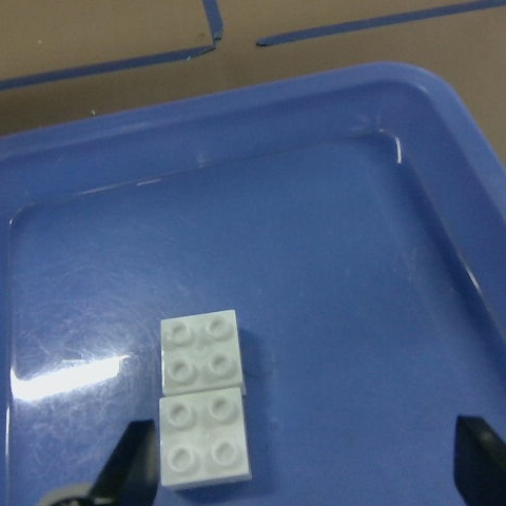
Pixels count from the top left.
<question>What vertical correction in the tool frame aligns the tool tip with the blue tray at (338, 206)? A rough figure will do. Spell it out.</question>
<answer>up: three inches</answer>
<question>Guess how far the blue tray at (338, 206) is from the lens. A rough figure will do. Spell it out.</question>
<answer>ten inches</answer>
<question>What's the horizontal offset of the blue tray at (338, 206) from the tool tip in this view? A rough figure will do. Spell it out.</question>
<answer>right: one inch</answer>
